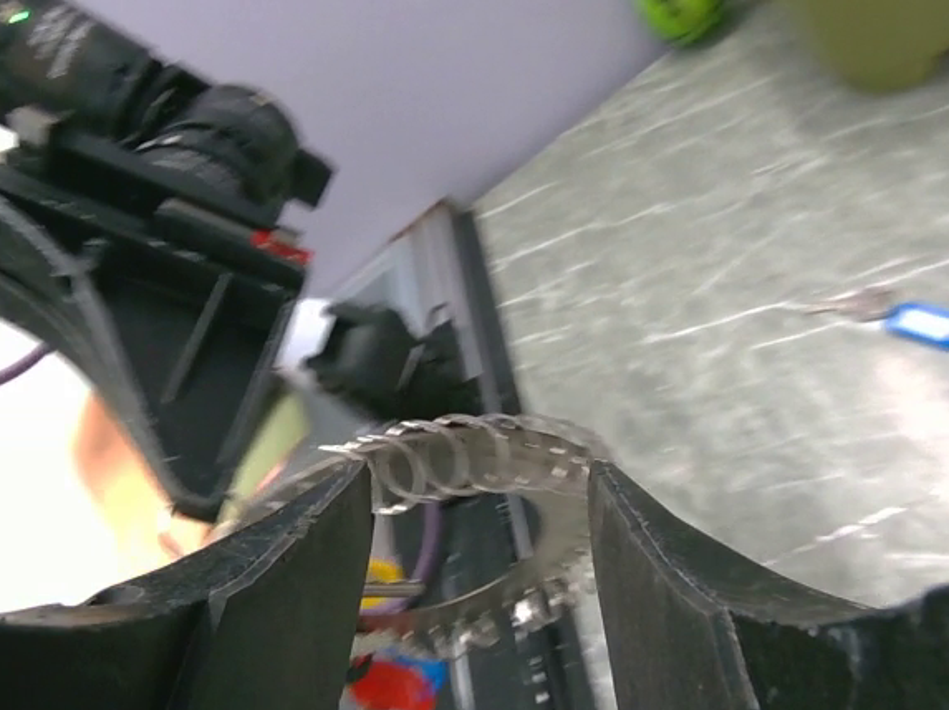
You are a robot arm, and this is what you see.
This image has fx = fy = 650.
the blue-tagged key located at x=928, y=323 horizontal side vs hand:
Right
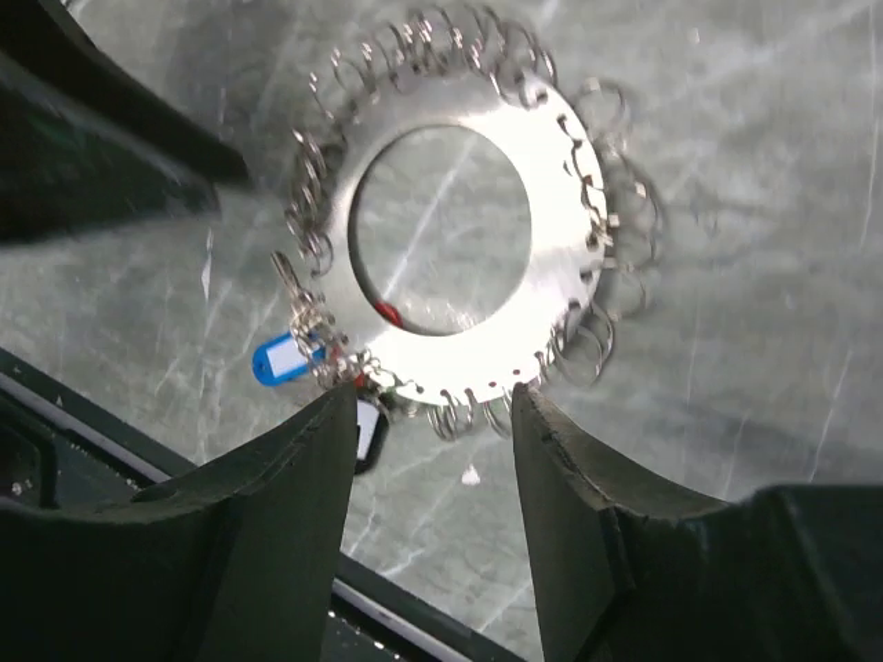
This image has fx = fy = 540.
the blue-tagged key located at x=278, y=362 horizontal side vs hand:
Left
